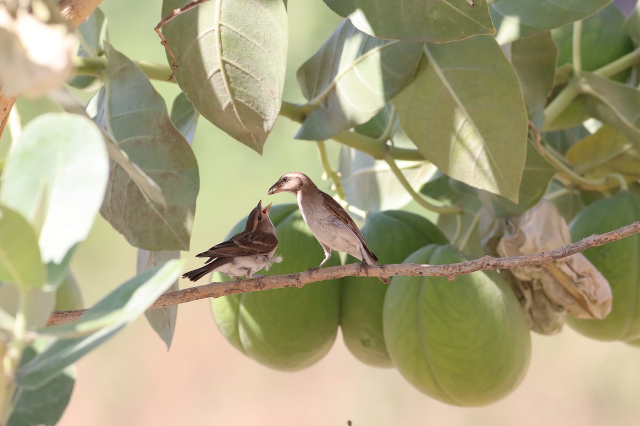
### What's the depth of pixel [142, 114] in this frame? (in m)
The depth is 0.713 m.

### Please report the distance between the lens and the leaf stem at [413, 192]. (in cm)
It's roughly 88.2 cm from the lens.

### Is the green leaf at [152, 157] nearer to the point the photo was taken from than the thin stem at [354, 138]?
yes

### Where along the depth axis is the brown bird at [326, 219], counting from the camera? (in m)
Roughly 0.779 m from the viewpoint.

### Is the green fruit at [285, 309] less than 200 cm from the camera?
yes

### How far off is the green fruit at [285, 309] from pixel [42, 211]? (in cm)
Somewhere around 39.1 cm.

